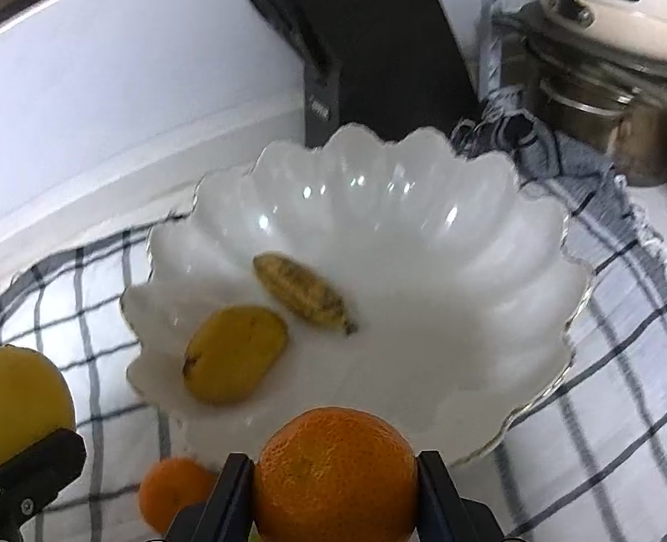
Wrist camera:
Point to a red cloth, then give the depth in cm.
Not found.
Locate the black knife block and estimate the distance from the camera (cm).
(x=378, y=33), 33.3 cm
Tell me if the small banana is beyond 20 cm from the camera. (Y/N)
Y.
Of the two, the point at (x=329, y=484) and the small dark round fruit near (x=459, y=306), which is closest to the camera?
Not in frame.
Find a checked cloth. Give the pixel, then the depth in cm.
(x=662, y=428), 22.3 cm
